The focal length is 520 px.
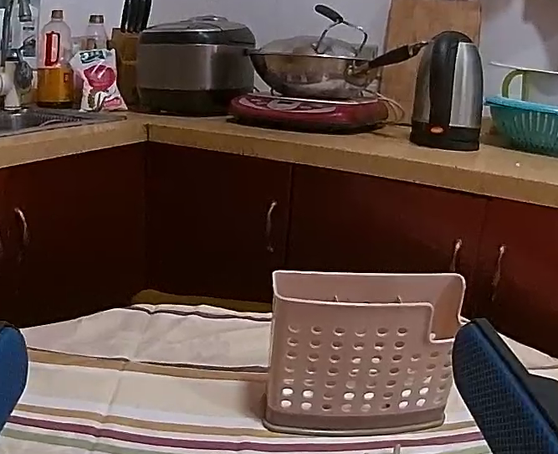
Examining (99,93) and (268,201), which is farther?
(99,93)

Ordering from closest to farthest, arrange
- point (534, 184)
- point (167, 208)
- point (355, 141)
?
point (534, 184), point (355, 141), point (167, 208)

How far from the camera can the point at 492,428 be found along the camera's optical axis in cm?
9.8

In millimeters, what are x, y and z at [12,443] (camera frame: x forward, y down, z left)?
(395, 203, 237)

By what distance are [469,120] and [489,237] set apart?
10.46 inches

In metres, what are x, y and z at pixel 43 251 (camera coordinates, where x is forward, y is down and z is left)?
(0.884, 0.051, 0.434)

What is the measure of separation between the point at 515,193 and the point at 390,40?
0.71 m

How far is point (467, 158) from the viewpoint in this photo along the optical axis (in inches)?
34.53

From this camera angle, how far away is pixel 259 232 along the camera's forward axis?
1018 mm

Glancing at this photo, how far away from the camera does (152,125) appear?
1.07 meters

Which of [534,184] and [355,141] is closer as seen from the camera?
[534,184]

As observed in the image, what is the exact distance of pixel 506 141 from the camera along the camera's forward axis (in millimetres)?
1129

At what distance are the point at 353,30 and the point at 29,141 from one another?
693mm

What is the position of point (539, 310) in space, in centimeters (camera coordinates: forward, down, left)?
(79.9, 14.9, -44.6)

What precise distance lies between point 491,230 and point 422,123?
0.911 feet

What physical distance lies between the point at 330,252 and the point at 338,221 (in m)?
0.06

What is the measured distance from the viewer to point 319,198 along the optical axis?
3.077 ft

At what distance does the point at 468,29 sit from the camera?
1208mm

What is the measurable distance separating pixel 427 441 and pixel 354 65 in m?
0.82

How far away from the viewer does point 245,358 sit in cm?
60.6

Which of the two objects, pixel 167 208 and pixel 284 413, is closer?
pixel 284 413

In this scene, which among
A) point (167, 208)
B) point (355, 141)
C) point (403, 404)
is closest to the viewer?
point (403, 404)

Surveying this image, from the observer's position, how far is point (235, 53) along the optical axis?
1215 millimetres
